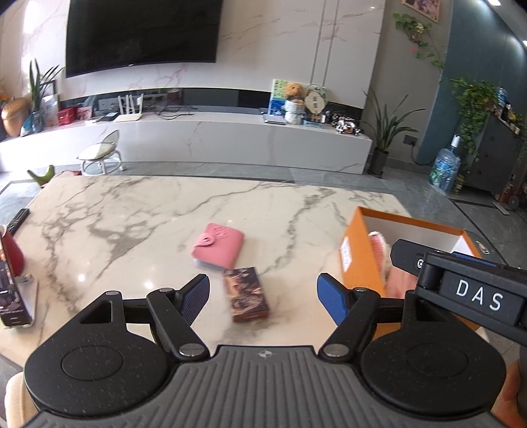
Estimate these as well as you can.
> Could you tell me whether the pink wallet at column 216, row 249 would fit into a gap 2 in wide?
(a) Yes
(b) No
(b)
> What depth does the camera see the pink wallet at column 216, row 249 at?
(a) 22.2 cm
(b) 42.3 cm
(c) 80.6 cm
(b)
